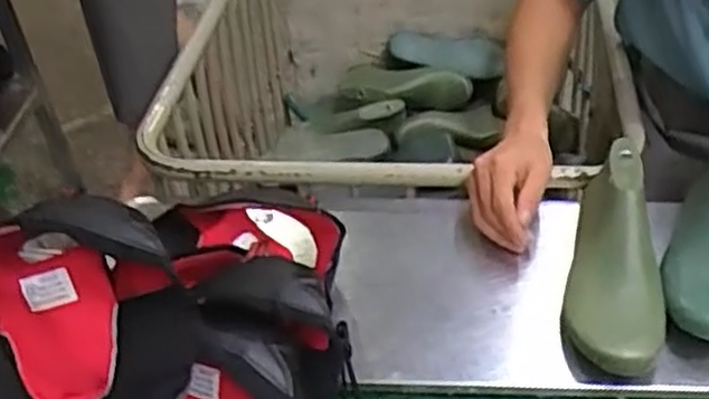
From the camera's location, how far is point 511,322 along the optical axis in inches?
27.94

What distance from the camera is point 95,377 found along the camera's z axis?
23.04 inches

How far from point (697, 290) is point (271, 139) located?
891 millimetres

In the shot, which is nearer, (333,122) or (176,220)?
(176,220)

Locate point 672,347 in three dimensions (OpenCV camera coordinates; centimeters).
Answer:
(27.8, 12.9, 67.9)

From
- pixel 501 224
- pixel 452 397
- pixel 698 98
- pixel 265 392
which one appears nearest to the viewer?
pixel 265 392

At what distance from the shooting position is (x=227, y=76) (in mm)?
1352

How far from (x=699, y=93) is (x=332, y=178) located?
1.499 ft

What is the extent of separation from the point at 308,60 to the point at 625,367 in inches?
37.09

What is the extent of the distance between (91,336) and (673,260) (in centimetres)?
49.3

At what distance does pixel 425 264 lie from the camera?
79.4 centimetres

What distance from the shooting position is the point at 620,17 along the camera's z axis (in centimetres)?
100.4

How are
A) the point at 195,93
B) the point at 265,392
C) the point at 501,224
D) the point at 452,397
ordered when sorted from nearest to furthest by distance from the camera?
the point at 265,392 < the point at 452,397 < the point at 501,224 < the point at 195,93

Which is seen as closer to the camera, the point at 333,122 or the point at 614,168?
the point at 614,168

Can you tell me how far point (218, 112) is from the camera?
4.533ft

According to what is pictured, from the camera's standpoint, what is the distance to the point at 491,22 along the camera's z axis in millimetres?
1360

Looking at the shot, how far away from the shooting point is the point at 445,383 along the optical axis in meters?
0.685

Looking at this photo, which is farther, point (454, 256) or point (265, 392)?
point (454, 256)

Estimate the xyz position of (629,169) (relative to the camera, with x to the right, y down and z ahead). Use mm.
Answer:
(263, -29, 749)

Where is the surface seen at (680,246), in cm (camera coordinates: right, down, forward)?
(30.2, 4.3, 72.1)

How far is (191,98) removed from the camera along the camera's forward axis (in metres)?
1.363

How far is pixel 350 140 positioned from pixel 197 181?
2.001ft

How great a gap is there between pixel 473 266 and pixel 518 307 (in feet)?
0.258
